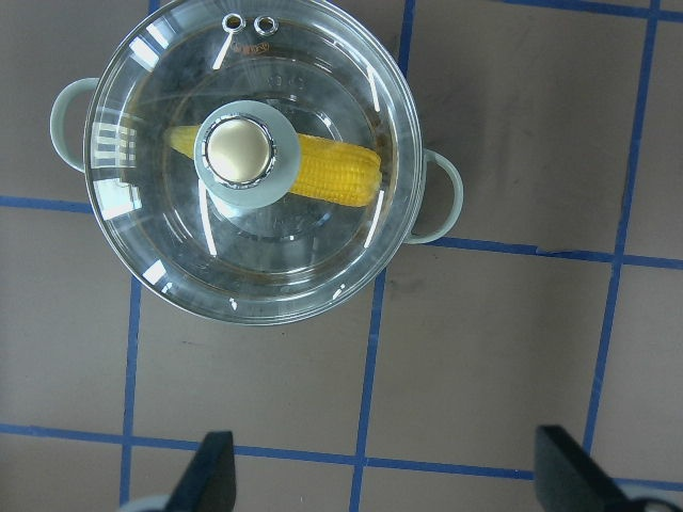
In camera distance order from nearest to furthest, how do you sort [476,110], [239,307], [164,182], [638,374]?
[239,307] → [164,182] → [476,110] → [638,374]

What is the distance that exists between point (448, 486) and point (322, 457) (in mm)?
138

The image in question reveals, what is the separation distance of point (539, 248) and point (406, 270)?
0.446 ft

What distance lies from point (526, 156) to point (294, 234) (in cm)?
24.2

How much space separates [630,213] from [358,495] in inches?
15.91

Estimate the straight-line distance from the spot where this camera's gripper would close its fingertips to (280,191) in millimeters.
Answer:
193

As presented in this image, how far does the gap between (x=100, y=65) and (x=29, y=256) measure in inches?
7.99

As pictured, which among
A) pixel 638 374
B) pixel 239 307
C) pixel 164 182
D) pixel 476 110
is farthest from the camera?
pixel 638 374

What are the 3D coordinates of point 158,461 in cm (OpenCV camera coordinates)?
(-19.9, 22.0, 51.8)

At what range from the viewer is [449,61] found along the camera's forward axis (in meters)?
0.476

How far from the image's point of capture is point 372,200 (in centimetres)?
40.1

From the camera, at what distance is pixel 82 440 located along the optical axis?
515 millimetres

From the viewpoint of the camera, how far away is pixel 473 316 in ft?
1.651

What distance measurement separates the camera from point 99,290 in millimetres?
498

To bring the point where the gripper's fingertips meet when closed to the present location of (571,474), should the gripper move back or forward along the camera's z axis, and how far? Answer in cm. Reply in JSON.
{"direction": "back", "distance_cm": 3.8}

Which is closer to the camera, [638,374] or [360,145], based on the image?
[360,145]

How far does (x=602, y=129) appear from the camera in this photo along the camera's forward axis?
1.586 ft

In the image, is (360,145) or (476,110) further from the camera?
(476,110)

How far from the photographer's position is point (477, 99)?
0.480 metres

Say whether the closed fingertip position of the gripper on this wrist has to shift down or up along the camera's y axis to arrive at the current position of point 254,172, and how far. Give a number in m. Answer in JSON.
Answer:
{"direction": "up", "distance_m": 0.108}

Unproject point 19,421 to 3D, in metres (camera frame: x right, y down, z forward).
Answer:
(-0.343, 0.177, 0.512)

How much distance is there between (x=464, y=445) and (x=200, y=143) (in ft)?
1.324

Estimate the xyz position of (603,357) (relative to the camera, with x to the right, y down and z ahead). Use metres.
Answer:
(0.264, 0.109, 0.509)

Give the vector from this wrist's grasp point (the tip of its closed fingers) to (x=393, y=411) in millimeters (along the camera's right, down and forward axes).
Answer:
(36, 105, 354)

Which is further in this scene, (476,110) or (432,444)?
(432,444)

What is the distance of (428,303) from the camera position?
501mm

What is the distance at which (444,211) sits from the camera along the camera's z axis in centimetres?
49.1
